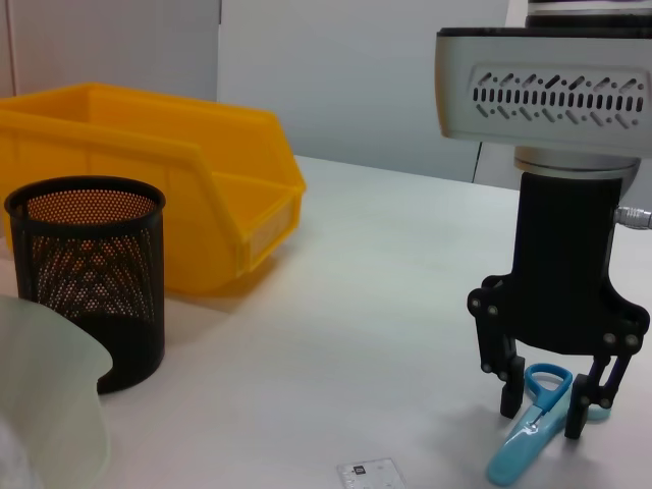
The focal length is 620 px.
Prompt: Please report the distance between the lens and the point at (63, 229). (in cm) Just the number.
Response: 31.0

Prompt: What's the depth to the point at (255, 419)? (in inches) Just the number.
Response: 13.6

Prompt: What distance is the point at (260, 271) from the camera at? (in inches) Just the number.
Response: 20.3

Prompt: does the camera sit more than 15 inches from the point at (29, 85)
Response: Yes

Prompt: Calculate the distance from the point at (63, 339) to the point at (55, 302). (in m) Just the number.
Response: 0.036

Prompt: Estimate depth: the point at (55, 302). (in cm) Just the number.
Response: 33.0

